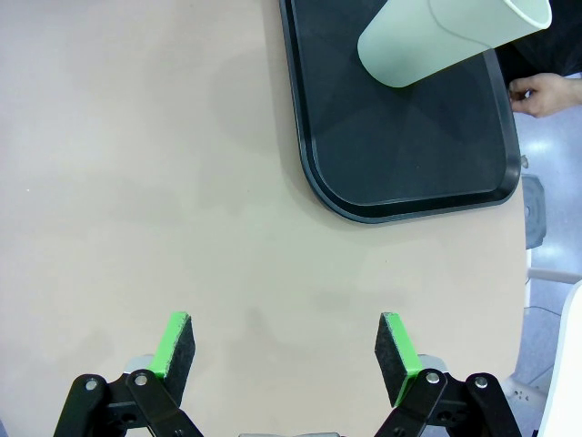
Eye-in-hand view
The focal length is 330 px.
Operator: How far off is the surface at (513,63) from whoever took this picture?
Robot: 40.0 centimeters
Operator: How far off is the surface at (140,207) from whoever took this picture?
Robot: 23.5 centimeters
Operator: How far off is the surface at (237,372) from whoever took this picture?
Robot: 25.4 centimeters
Operator: How far off is the surface at (95,331) from whoever took this picture?
Robot: 22.5 centimeters
Operator: How far off is the surface at (54,289) from whoever took this picture?
Robot: 21.6 centimeters
